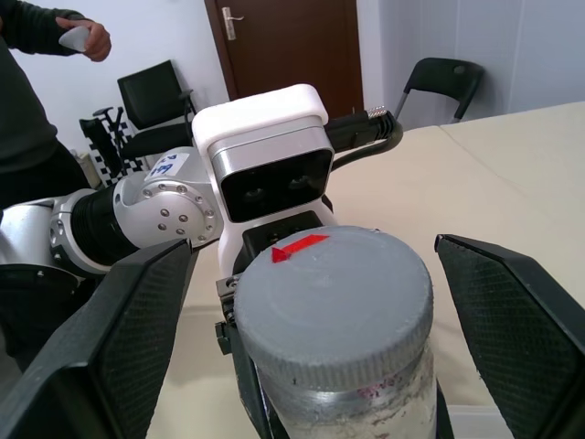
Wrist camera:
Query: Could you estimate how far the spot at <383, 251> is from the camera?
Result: Maybe 86 mm.
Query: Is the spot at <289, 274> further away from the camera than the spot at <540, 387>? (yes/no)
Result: Yes
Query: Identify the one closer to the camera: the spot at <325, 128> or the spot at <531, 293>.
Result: The spot at <531, 293>, it seems.
